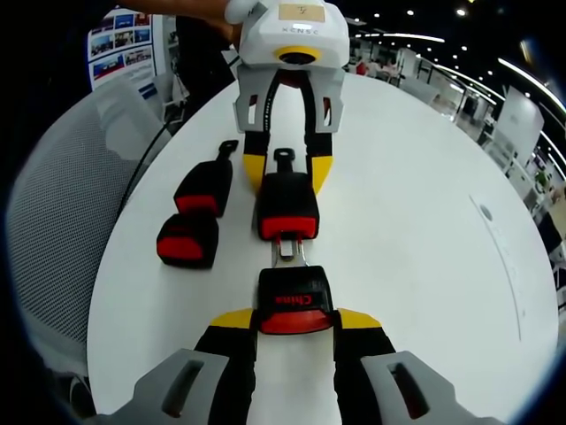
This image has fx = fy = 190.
**How much distance separates the camera from the surface at (308, 101)? No need to be exact.**
16 cm or so.

**How much more remote from the camera is the surface at (270, 166) than the surface at (276, 67)? No need to be exact.**
11 cm behind.

**If I'm looking through this camera, how far away is the surface at (326, 376)? No need to be exact.**
Roughly 10 cm from the viewpoint.

